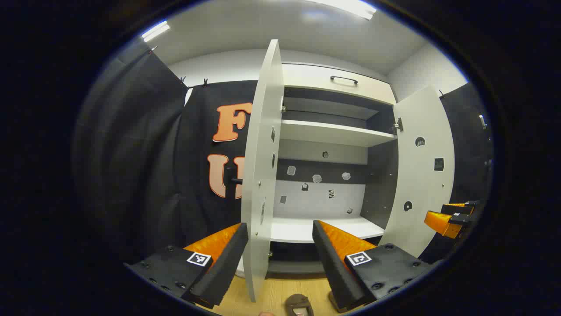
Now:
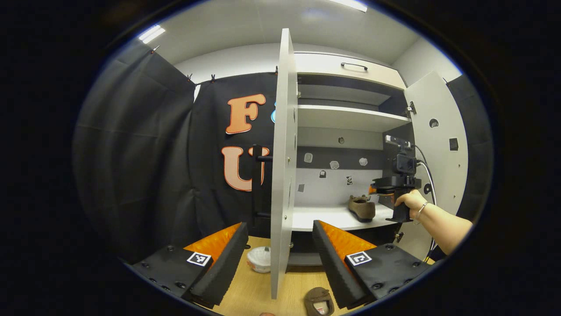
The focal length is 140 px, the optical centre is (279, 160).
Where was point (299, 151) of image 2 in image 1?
[281, 163]
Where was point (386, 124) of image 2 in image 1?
[372, 140]
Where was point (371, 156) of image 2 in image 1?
[354, 170]
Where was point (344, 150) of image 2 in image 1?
[327, 164]
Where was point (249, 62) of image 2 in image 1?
[243, 69]
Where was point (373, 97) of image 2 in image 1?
[361, 111]
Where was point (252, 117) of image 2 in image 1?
[239, 126]
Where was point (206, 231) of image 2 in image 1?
[193, 235]
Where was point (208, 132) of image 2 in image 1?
[195, 138]
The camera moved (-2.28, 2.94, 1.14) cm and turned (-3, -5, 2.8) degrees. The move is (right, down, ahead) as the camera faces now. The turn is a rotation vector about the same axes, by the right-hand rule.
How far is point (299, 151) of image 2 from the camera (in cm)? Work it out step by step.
Same point in image 1: (281, 163)
Lens distortion: small
Without the rotation = (281, 163) rotated by (3, 5, -2.8) degrees = (293, 155)
Parallax in x = 293 - 299 = -6 px, too small to triangulate
Depth ≈ 64.3 cm
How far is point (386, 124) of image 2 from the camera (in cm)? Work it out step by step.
Same point in image 1: (372, 140)
Lens distortion: too large to triangulate
Depth ≈ 44.5 cm
